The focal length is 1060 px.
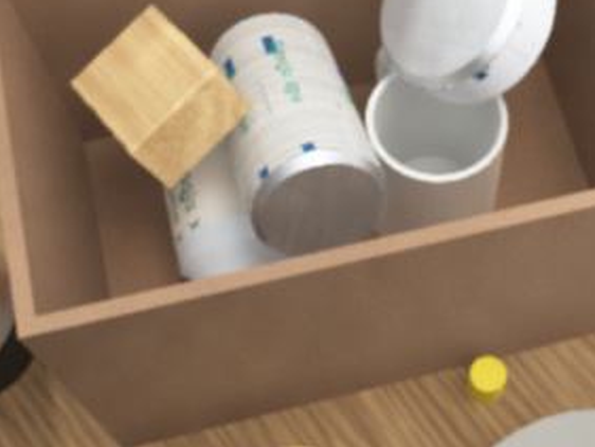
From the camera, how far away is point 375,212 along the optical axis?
1.656 feet

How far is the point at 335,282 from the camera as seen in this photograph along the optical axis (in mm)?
447

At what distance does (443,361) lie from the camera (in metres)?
0.568

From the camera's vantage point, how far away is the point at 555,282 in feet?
1.647

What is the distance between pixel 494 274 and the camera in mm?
476

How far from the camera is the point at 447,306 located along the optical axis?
49.8cm
